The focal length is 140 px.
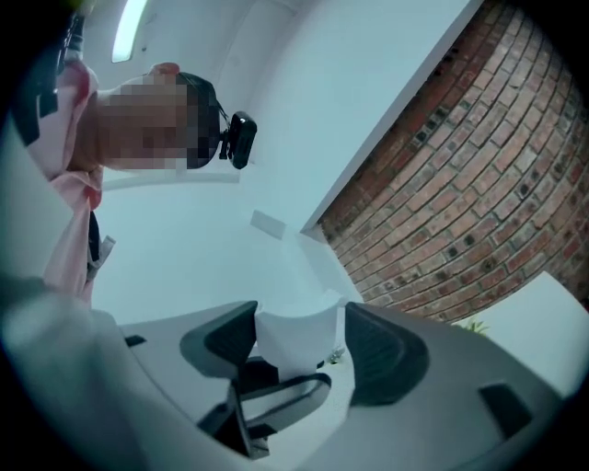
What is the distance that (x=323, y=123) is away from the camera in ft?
1.816

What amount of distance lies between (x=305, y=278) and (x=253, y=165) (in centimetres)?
99.3

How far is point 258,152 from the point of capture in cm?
111.2

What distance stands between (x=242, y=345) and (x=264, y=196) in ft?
3.024

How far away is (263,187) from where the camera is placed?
38.06 inches

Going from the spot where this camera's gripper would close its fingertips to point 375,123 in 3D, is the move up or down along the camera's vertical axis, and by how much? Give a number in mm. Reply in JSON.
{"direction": "up", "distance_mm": 450}

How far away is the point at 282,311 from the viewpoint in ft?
0.265

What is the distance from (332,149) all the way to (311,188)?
21.1 centimetres

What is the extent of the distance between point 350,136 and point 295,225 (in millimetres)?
536

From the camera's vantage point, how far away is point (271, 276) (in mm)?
723

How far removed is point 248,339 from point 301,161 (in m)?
0.790

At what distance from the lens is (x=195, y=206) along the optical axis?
30.26 inches

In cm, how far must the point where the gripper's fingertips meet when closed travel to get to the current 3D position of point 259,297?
61.0

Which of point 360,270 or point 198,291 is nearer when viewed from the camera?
point 198,291

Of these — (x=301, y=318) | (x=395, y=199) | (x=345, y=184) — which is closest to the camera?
(x=301, y=318)

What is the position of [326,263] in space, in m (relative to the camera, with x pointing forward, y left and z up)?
(0.756, -0.150, -0.162)

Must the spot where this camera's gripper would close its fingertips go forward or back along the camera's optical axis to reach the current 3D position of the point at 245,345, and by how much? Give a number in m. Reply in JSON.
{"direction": "back", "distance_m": 0.038}

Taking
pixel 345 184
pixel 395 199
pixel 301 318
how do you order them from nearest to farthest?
pixel 301 318 < pixel 395 199 < pixel 345 184

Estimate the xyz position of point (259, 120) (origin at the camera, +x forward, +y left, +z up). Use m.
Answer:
(1.075, 0.381, 1.079)

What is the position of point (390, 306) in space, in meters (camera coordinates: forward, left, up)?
(0.555, -0.441, -0.349)

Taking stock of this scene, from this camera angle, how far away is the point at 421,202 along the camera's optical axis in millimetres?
425

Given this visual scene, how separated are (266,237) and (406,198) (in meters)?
0.768

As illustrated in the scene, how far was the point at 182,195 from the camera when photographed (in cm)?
76.9

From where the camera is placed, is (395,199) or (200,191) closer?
(395,199)

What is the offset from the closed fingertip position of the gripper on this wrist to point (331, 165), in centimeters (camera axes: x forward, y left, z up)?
(45.9, -15.0, 35.9)

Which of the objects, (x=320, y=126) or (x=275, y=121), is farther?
(x=275, y=121)

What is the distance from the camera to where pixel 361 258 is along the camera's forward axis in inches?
26.43
